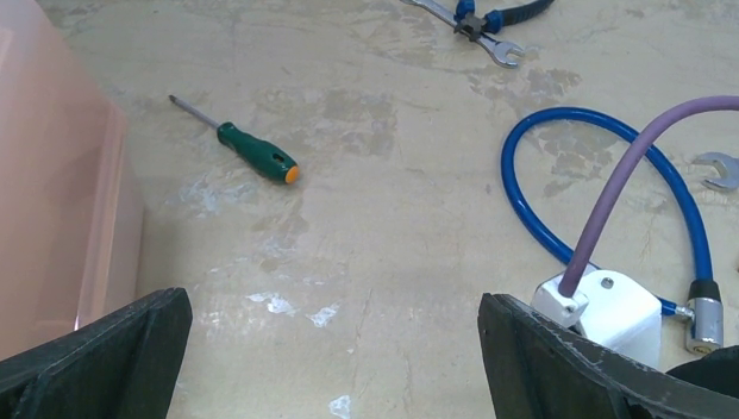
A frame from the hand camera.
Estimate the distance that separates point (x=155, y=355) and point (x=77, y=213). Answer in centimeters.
My estimate is 20.1 cm.

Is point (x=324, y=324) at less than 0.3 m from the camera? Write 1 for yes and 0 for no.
0

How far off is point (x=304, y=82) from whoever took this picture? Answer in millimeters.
526 mm or so.

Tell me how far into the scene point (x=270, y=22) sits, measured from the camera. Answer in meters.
Close to 0.570 m.

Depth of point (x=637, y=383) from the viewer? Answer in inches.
Roughly 3.2 in.

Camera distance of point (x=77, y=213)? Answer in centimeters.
Its depth is about 28.4 cm.

